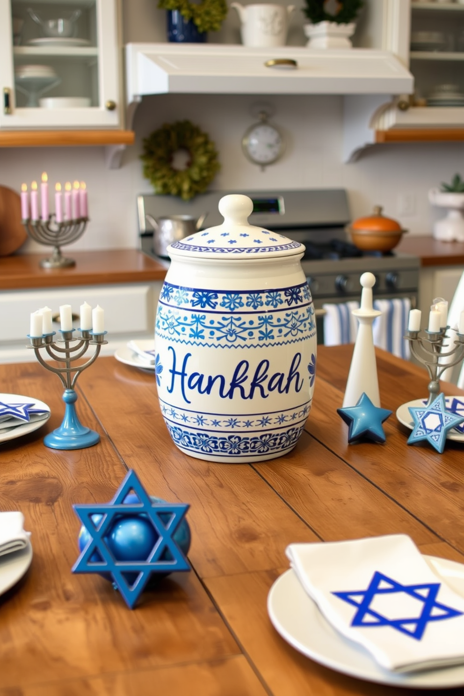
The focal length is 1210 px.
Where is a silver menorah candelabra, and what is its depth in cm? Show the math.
Location: (68, 380)
Endpoints: (68, 330), (71, 449)
Apparent span = √((71 − 68)² + (449 − 330)²) = 119 px
True span ≈ 14.0 cm
Distance from the camera = focal length × true span / apparent span = 1210 × 14.0 / 119 = 142.4 cm
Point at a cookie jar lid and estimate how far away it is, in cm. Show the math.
Location: (235, 236)
Endpoints: (168, 247), (298, 242)
Apparent span = √((298 − 168)² + (247 − 242)²) = 130 px
True span ≈ 14.5 cm
Distance from the camera = focal length × true span / apparent span = 1210 × 14.5 / 130 = 135.0 cm
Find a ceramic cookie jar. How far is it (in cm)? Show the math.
Location: (235, 341)
Endpoints: (235, 195), (235, 462)
Apparent span = 462 − 195 = 267 px
True span ≈ 29.4 cm
Distance from the camera = focal length × true span / apparent span = 1210 × 29.4 / 267 = 133.2 cm
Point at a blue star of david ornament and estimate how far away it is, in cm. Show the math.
Location: (132, 539)
Endpoints: (72, 566), (186, 523)
Apparent span = √((186 − 72)² + (566 − 523)²) = 122 px
True span ≈ 11.1 cm
Distance from the camera = focal length × true span / apparent span = 1210 × 11.1 / 122 = 110.1 cm
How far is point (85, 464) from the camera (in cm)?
137.7
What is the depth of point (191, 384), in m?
1.334
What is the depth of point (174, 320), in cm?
133.7
